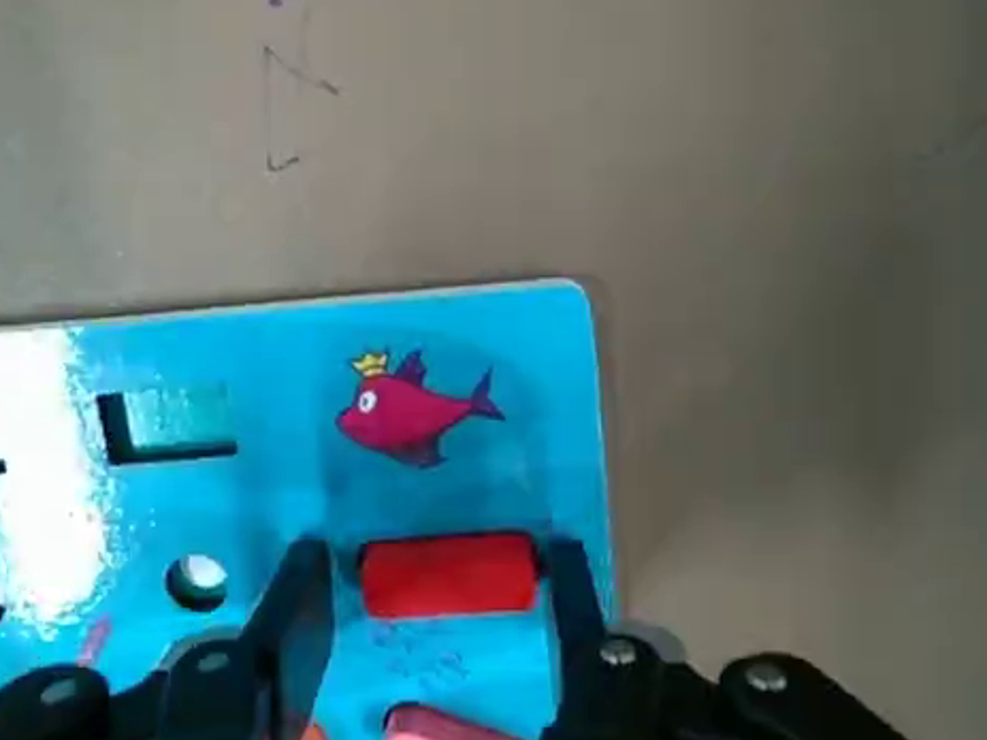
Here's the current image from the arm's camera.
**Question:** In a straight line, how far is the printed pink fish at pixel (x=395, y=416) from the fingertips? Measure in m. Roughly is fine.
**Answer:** 0.03

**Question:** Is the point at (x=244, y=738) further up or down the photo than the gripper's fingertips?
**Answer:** down

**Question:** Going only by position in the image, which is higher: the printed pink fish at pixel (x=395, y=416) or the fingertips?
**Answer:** the printed pink fish at pixel (x=395, y=416)

